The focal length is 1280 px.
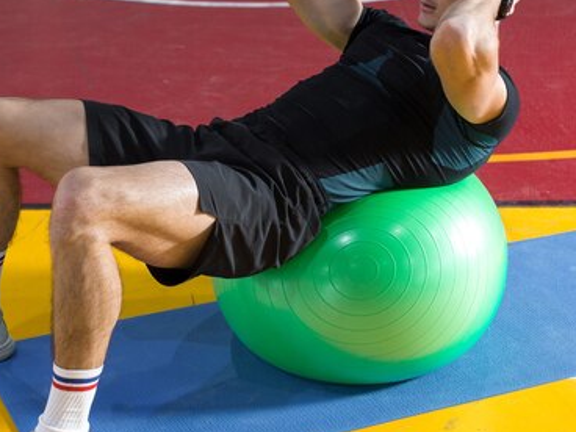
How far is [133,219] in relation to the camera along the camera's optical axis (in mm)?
3172

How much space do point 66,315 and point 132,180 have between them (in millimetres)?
375

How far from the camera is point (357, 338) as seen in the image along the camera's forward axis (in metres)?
3.55

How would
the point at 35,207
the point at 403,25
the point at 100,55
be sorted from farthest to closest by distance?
the point at 100,55 > the point at 35,207 > the point at 403,25

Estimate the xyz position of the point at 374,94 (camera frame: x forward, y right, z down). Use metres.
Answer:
(3.72, 0.25, -0.35)

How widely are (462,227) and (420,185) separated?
18 cm

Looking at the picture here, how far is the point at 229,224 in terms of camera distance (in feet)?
10.9

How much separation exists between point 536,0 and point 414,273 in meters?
4.31

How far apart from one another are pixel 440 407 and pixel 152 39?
3642mm

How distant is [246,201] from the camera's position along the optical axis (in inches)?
134

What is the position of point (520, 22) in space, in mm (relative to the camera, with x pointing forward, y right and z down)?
(7062, 1280, -1066)

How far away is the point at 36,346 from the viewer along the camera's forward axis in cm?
396

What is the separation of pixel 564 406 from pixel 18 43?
4.02 meters

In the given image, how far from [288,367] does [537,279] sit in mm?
1094

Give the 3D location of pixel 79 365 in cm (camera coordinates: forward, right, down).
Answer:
(320, -53, 38)

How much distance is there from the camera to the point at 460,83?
11.2 ft

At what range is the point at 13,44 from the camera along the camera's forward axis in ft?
21.9

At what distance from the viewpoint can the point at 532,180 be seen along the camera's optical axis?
5.21 meters

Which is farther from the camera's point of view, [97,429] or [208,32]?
[208,32]

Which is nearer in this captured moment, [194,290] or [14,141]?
[14,141]

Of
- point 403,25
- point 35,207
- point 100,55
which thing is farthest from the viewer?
point 100,55

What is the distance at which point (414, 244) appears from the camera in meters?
3.52
